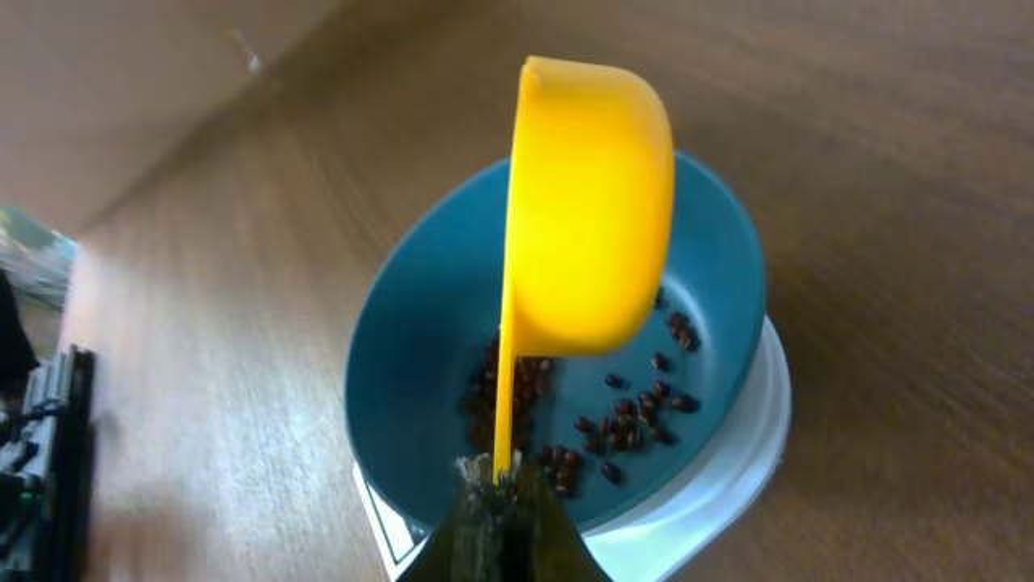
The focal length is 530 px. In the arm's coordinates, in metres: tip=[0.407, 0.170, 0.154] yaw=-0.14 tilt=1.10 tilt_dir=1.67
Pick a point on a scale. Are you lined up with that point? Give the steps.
Scale: at (643, 544)
Spot straight below the gripper: (607, 541)
Gap right in the image ≈ -0.008 m (as if seen from straight overhead; perspective puts the point's pixel right of the landing spot)
Gap up in the image ≈ 0.012 m
Image right, in the arm's axes = (cos(yaw), sin(yaw)) = (cos(-0.14), sin(-0.14)) = (0.990, -0.140)
Image up, in the arm's axes = (-sin(yaw), cos(yaw)) = (0.140, 0.990)
Move = gap right * image right + gap up * image up = -0.008 * (0.990, -0.140) + 0.012 * (0.140, 0.990) = (-0.006, 0.013) m
New position = tip + move = (0.407, 0.170) + (-0.006, 0.013) = (0.401, 0.183) m
Length of the move = sqrt((-0.006)^2 + 0.013^2) = 0.014 m
Lined up (within 0.02 m)? 0.014 < 0.02, so yes
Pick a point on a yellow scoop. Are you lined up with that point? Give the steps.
Yellow scoop: at (593, 156)
Spot straight below the gripper: (607, 541)
Gap right in the image ≈ 0.027 m (as if seen from straight overhead; perspective puts the point's pixel left of the landing spot)
Gap up in the image ≈ 0.049 m
Image right, in the arm's axes = (cos(yaw), sin(yaw)) = (cos(-0.14), sin(-0.14)) = (0.990, -0.140)
Image up, in the arm's axes = (-sin(yaw), cos(yaw)) = (0.140, 0.990)
Move = gap right * image right + gap up * image up = 0.027 * (0.990, -0.140) + 0.049 * (0.140, 0.990) = (0.034, 0.045) m
New position = tip + move = (0.407, 0.170) + (0.034, 0.045) = (0.441, 0.215) m
Length of the move = sqrt(0.034^2 + 0.045^2) = 0.056 m
Lined up (within 0.02 m)? 0.056 >= 0.02, so no
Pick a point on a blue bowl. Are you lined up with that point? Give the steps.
Blue bowl: at (428, 320)
Spot straight below the gripper: (607, 541)
Gap right in the image ≈ -0.091 m
Gap up in the image ≈ 0.112 m
Image right, in the arm's axes = (cos(yaw), sin(yaw)) = (cos(-0.14), sin(-0.14)) = (0.990, -0.140)
Image up, in the arm's axes = (-sin(yaw), cos(yaw)) = (0.140, 0.990)
Move = gap right * image right + gap up * image up = -0.091 * (0.990, -0.140) + 0.112 * (0.140, 0.990) = (-0.074, 0.124) m
New position = tip + move = (0.407, 0.170) + (-0.074, 0.124) = (0.333, 0.294) m
Length of the move = sqrt((-0.074)^2 + 0.124^2) = 0.144 m
Lined up (within 0.02 m)? 0.144 >= 0.02, so no
